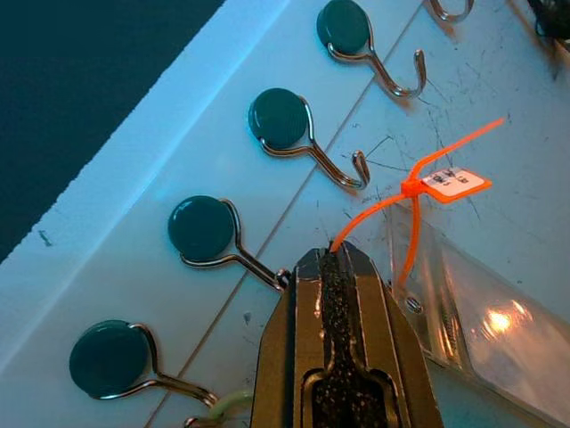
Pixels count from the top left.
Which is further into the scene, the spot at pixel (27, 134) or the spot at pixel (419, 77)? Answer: The spot at pixel (419, 77)
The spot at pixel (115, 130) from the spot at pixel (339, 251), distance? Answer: 0.07 m
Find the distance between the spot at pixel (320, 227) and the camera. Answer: 0.12 m
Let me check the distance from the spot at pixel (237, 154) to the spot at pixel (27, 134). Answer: 0.06 m
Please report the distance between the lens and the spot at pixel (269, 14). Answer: 0.12 m
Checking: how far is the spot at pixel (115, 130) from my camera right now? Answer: 0.11 m
